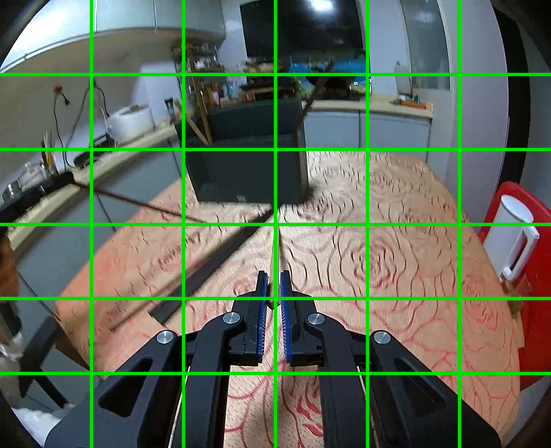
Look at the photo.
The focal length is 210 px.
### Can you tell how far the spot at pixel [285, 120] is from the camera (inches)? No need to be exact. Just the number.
12

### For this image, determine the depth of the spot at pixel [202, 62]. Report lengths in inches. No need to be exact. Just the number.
46

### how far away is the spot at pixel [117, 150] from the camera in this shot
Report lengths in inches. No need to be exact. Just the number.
31

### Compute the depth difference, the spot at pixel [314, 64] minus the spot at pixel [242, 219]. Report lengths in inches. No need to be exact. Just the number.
34

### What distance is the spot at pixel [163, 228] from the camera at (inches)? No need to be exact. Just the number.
13

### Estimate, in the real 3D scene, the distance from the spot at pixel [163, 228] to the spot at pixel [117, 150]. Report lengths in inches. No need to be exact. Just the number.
32

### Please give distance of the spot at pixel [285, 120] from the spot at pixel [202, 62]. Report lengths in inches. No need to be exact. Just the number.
57

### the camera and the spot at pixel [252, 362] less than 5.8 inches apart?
yes

